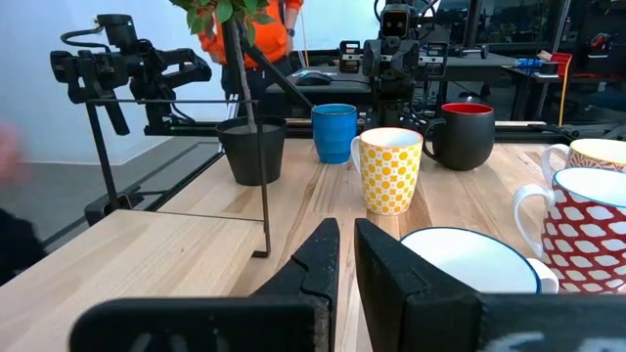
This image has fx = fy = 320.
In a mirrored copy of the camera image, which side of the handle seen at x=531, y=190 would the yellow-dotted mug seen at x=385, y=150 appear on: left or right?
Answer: Right.
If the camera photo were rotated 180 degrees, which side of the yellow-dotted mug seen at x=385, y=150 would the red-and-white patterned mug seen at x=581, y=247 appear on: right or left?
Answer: Left.
